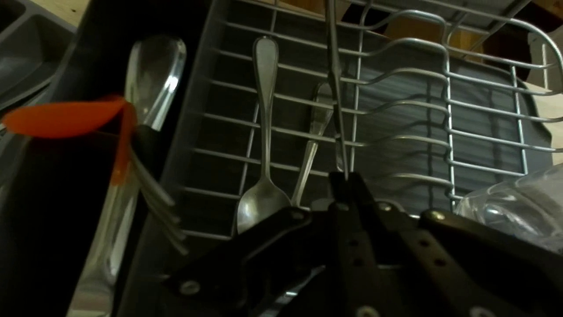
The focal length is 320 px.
Input: Say whether the spoon at pixel (264,196) is located less than 10 cm from the camera that shot this.
Output: No
Input: Of the spot at (99,238) and the spot at (344,101), which is a longer way from the camera?
Output: The spot at (344,101)
Input: Work out which of the spot at (30,82) and the spot at (119,210) is closer to the camera.
Output: The spot at (119,210)
Input: If you measured straight from the spoon at pixel (264,196) to the spot at (68,52) with a ruler, what would you get? I need it in centimetres.
Output: 14 cm
Input: I wonder if the spot at (68,52) is further away from the camera than the spot at (399,112).
Output: No
Input: How far is the spot at (17,117) from where the picture was taken? I need it in centimetres.
Output: 10 cm
